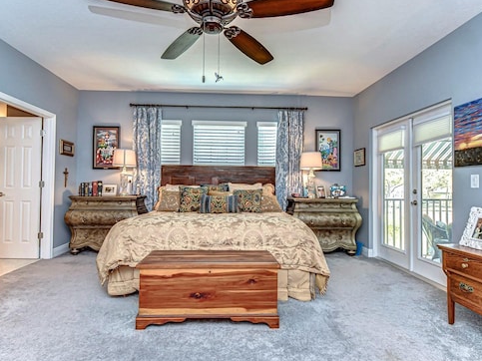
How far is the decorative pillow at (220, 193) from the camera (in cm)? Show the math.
Edges: (208, 192), (233, 194)
True size ≈ 35.9 cm
Apparent size = √((233 - 208)² + (194 - 192)²) = 25 px
Focal length ≈ 300 px
Distance from the camera = focal length · true size / apparent size = 300 · 35.9 / 25 = 430.8 cm
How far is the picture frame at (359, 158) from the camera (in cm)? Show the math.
Edges: (359, 148), (359, 166)
True size ≈ 33.0 cm
Apparent size = 166 - 148 = 18 px
Distance from the camera = focal length · true size / apparent size = 300 · 33.0 / 18 = 550.0 cm
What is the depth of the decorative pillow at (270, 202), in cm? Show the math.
Edges: (261, 210), (282, 210)
True size ≈ 29.9 cm
Apparent size = 282 - 261 = 21 px
Distance from the camera = focal length · true size / apparent size = 300 · 29.9 / 21 = 427.1 cm
